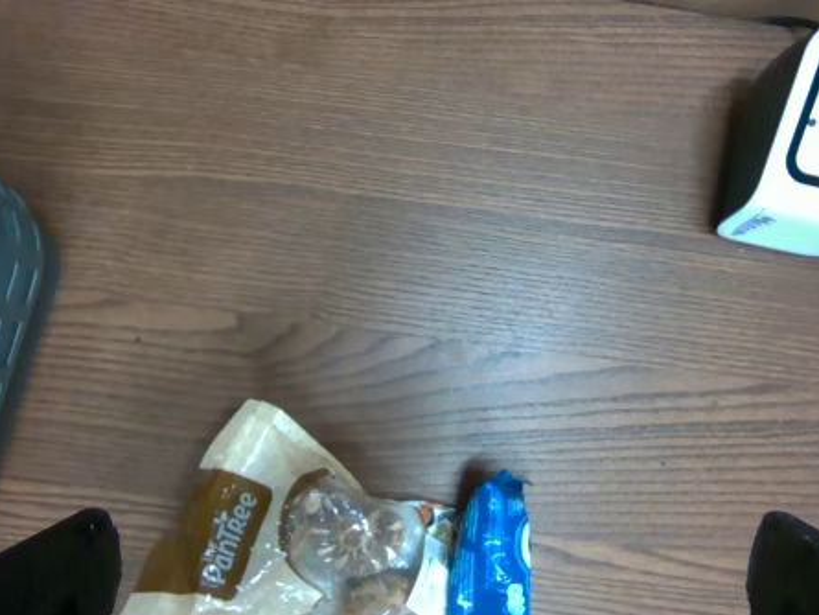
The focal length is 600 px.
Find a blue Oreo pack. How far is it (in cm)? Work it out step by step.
Pixel: (490, 568)
Endpoints: (453, 568), (529, 568)
Size in pixels = 529 - 453 = 76 px
True size ≈ 4.4 cm
Distance from the camera = focal length × true size / size in pixels = 600 × 4.4 / 76 = 34.7 cm
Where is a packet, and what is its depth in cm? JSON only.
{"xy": [295, 577], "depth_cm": 34.9}
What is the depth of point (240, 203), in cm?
39.8
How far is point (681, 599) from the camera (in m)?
0.398
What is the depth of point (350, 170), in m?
0.403
